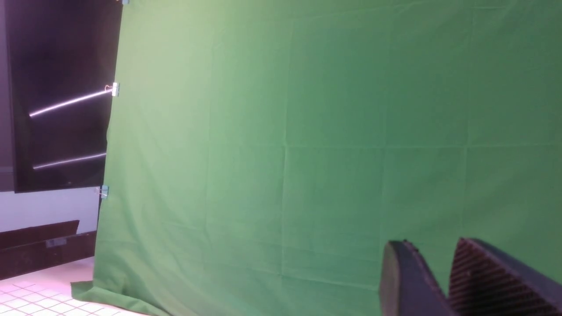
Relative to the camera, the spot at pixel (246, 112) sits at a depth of 82.4cm.
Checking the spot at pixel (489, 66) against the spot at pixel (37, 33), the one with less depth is the spot at pixel (489, 66).
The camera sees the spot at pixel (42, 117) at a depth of 108.6cm.
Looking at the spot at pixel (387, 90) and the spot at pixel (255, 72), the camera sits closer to the spot at pixel (387, 90).
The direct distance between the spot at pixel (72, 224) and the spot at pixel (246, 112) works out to 162.5cm.
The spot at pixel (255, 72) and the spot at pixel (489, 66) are 42.9cm apart.
